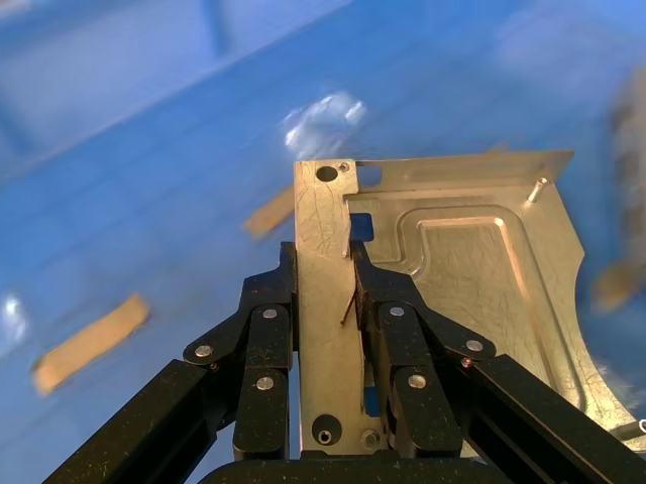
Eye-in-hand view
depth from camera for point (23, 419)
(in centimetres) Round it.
21cm.

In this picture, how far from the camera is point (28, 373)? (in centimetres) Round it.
22cm.

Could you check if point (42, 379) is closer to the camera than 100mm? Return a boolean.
False

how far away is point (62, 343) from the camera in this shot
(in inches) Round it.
9in.

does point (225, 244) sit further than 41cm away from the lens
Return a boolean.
False

